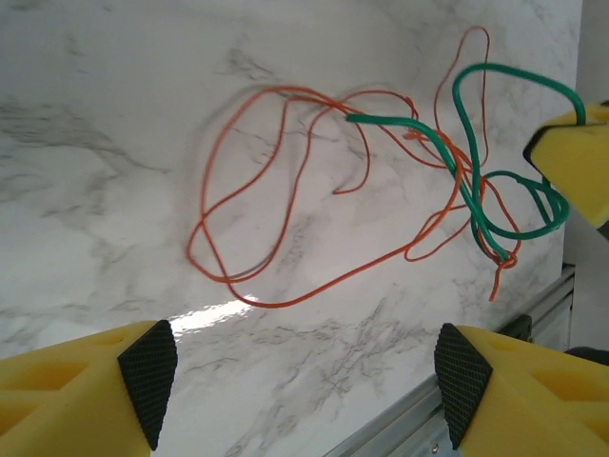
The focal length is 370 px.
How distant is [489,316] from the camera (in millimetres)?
419

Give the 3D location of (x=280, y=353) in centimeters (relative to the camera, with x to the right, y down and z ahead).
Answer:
(-1.4, 7.7, 22.7)

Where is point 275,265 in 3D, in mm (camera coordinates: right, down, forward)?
(-16, 22, 217)

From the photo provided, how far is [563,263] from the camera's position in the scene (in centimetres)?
62.7

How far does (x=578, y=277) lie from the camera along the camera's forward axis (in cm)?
62.5

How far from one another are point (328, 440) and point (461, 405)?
0.708 feet

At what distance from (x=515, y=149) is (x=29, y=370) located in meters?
0.47

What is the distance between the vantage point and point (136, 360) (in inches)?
2.98

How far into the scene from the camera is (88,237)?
15.3 centimetres

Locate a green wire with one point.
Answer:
(445, 152)

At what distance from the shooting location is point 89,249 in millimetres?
154

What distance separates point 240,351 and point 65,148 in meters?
0.13

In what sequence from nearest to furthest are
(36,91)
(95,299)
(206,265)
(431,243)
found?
1. (36,91)
2. (95,299)
3. (206,265)
4. (431,243)

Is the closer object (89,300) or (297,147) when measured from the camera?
(89,300)

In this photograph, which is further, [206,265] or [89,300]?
[206,265]

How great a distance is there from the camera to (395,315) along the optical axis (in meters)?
0.30

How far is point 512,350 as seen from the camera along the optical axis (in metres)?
0.08

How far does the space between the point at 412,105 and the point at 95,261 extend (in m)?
0.24
